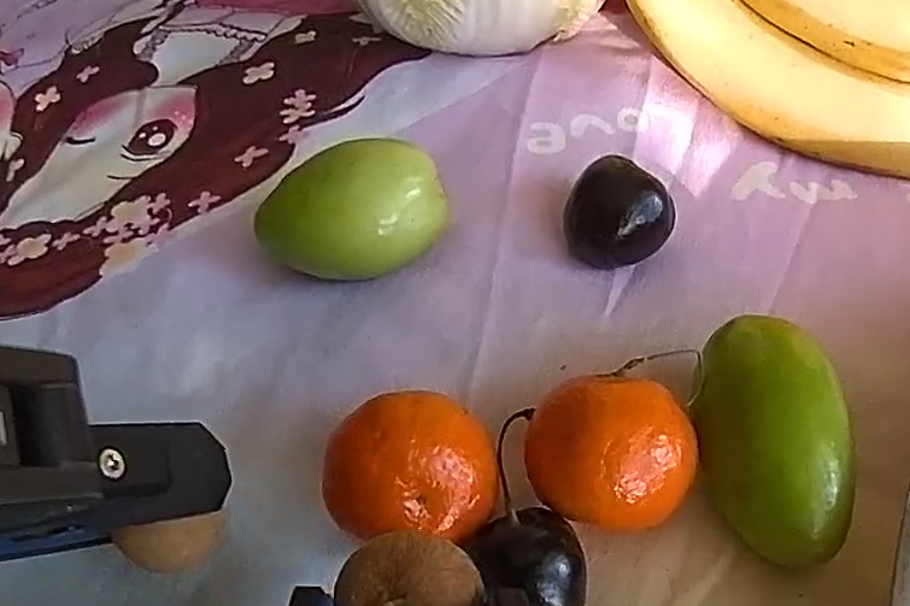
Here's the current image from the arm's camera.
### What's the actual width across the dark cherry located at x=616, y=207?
2.8 cm

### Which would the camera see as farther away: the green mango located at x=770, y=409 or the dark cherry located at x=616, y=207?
the dark cherry

